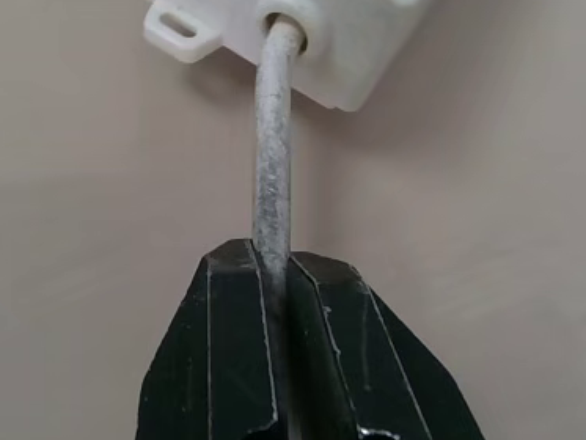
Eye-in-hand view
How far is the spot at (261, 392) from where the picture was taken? 2.5 in
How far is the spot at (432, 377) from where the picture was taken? 2.8 in
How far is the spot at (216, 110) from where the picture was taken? 5.6 in
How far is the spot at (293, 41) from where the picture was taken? 4.4 in
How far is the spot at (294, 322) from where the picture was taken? 3.2 in
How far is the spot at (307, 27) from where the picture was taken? 4.4 in
